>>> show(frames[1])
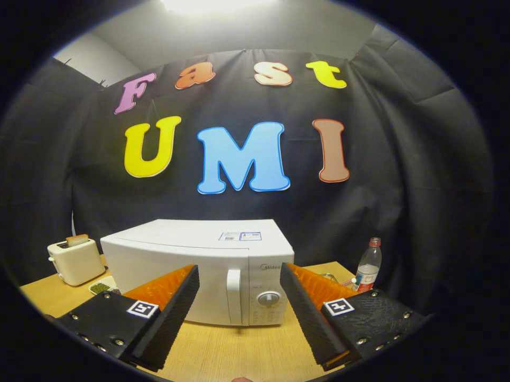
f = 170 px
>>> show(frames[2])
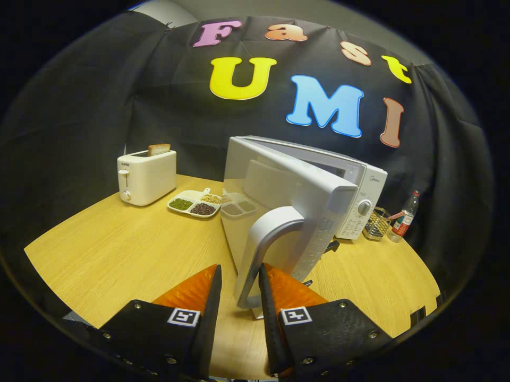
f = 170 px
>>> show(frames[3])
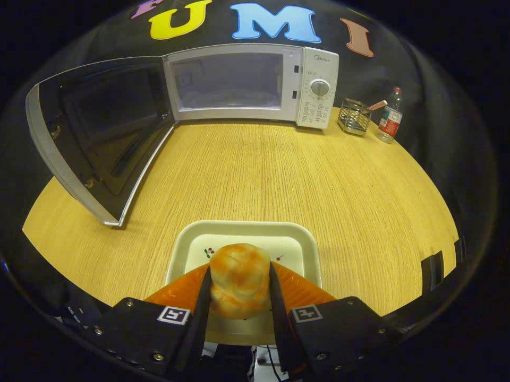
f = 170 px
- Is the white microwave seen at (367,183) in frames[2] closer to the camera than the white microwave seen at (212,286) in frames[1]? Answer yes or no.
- No.
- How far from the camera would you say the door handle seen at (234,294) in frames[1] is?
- 22.9 centimeters.
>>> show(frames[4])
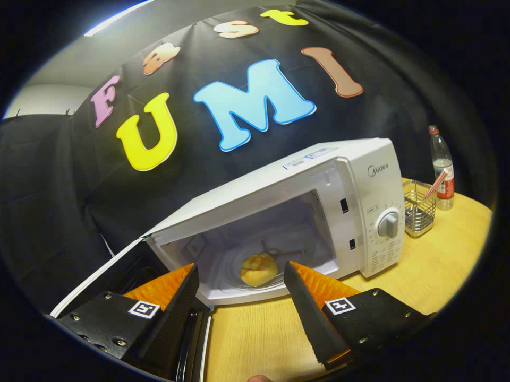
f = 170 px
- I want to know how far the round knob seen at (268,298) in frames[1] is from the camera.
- 24.0 centimeters.
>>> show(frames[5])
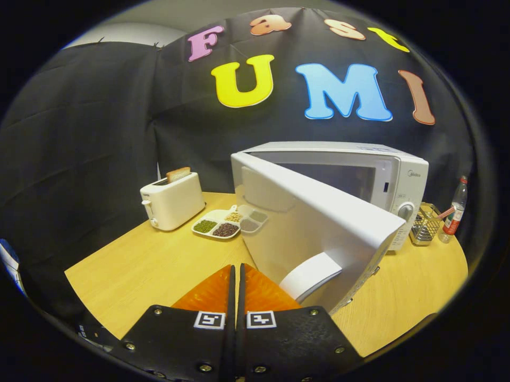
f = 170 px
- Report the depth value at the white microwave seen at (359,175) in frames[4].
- 15.9 centimeters.
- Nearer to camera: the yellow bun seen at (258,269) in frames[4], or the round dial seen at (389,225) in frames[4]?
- The round dial.
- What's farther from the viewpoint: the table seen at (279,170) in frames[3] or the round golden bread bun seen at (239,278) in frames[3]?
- The table.
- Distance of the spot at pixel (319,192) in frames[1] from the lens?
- 62.8 centimeters.
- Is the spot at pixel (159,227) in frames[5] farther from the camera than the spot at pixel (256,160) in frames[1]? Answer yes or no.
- No.
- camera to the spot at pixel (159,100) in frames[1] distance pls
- 68.1 centimeters.
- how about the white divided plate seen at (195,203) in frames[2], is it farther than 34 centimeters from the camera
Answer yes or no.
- Yes.
